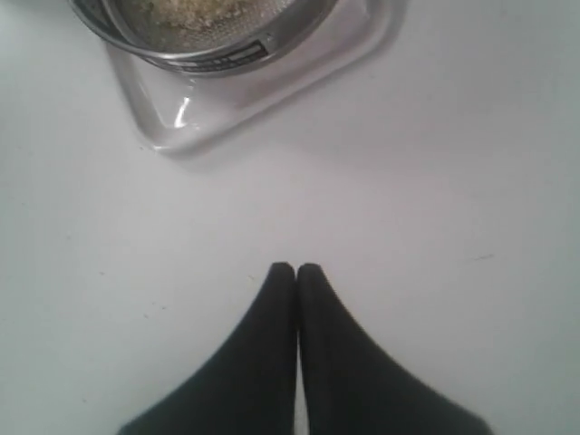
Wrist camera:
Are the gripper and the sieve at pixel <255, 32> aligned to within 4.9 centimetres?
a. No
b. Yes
a
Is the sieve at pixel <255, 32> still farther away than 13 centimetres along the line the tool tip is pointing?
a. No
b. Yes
b
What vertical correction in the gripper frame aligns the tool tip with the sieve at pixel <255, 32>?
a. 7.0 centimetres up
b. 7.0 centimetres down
a
